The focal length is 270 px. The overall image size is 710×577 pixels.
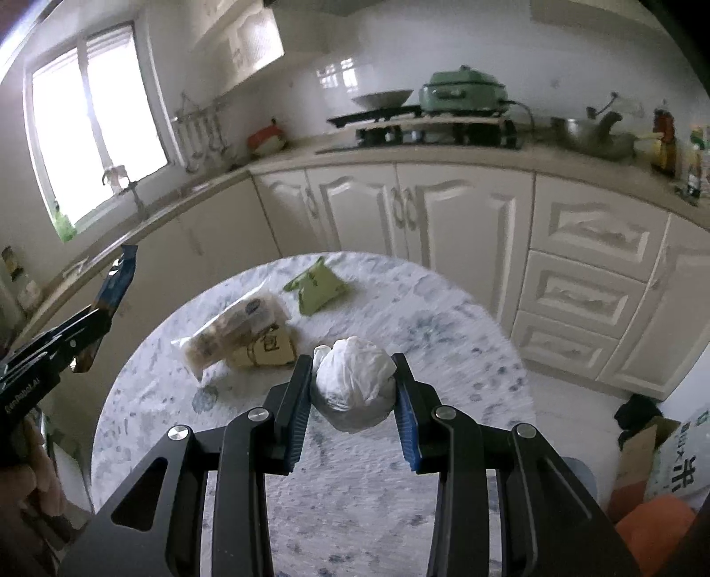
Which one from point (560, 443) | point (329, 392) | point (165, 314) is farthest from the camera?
point (165, 314)

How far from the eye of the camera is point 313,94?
1246 mm

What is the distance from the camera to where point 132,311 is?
0.868 meters

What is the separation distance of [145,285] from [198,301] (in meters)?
0.732

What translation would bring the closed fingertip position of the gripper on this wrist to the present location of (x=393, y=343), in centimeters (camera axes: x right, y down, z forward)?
(4.5, 1.5, 14.1)

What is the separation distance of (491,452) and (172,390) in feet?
1.131

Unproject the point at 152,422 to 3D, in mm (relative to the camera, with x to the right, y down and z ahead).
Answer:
(-233, 156, 237)

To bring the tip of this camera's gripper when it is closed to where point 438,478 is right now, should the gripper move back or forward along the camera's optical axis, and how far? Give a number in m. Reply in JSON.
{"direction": "forward", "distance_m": 0.026}

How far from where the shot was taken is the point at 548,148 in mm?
525

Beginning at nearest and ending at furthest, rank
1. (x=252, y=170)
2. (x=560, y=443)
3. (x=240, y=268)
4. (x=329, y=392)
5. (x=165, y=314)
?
(x=329, y=392) → (x=560, y=443) → (x=165, y=314) → (x=252, y=170) → (x=240, y=268)

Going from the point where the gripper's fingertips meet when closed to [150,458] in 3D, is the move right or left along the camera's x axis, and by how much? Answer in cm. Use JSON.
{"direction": "left", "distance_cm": 5.6}

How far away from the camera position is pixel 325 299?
1.127ft

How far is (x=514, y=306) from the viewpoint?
73.5cm

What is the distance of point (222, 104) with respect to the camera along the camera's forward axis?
1.314 m

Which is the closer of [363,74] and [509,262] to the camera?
[509,262]

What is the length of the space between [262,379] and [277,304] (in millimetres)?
84

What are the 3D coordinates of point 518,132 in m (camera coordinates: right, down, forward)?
(0.612, -0.572, 0.714)

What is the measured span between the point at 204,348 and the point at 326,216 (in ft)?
2.784

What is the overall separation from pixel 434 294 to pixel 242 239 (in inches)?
43.82

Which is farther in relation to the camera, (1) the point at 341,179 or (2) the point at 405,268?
(1) the point at 341,179

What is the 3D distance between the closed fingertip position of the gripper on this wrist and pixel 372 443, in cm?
10.5

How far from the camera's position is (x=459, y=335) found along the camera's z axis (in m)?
0.256

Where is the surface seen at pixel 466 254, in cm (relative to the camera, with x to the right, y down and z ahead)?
(34.8, -11.1, 74.9)

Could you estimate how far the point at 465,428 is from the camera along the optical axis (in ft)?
0.223

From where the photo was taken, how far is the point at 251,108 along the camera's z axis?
145.6 cm

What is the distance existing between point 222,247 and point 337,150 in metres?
0.668

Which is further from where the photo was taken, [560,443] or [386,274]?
[560,443]
